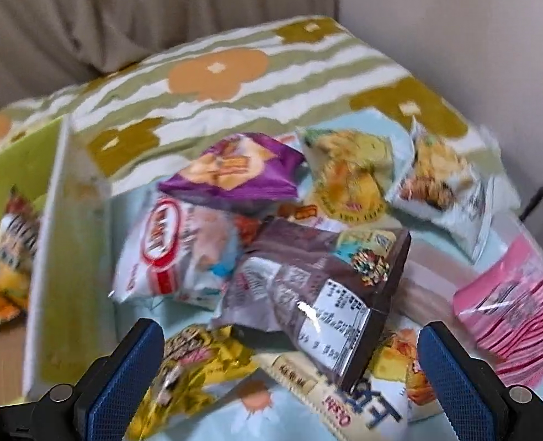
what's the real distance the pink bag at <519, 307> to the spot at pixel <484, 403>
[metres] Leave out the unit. 0.175
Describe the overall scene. Several colorful snack-style packets are piled on a patterned cloth with stripes and flowers. An open box holding more packaging stands at the left, and two dark blue gripper fingers reach in from the bottom corners. A grey-brown curtain hangs in the background.
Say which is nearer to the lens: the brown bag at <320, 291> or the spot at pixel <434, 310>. brown bag at <320, 291>
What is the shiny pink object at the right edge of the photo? A pink wrapper or bag
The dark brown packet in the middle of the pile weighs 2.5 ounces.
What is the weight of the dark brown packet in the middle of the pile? 2.5 ounces
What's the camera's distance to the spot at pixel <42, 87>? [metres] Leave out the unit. 1.114
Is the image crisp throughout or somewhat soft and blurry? Somewhat soft and blurry
